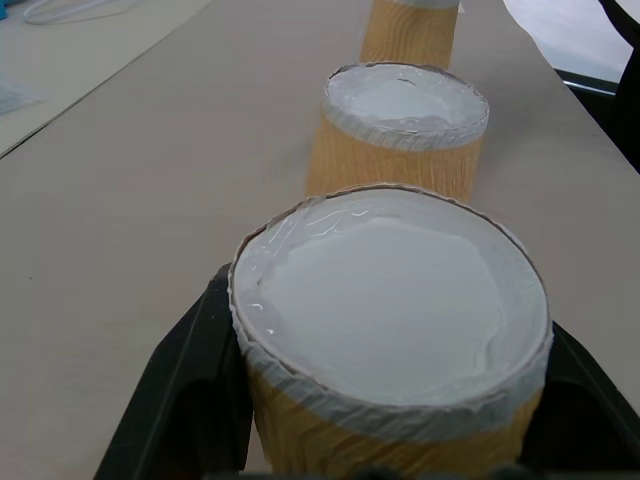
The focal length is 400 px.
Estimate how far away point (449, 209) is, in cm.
7.6
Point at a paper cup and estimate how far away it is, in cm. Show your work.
Position in the image: (392, 324)
Edges: (236, 331), (551, 331)
Size in the image = 551 − 236 = 315 px
Physical size ≈ 5.0 cm
Depth = focal length × physical size / size in the image = 400 × 5.0 / 315 = 6.3 cm
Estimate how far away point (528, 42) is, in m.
0.447
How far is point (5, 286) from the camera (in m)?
0.157
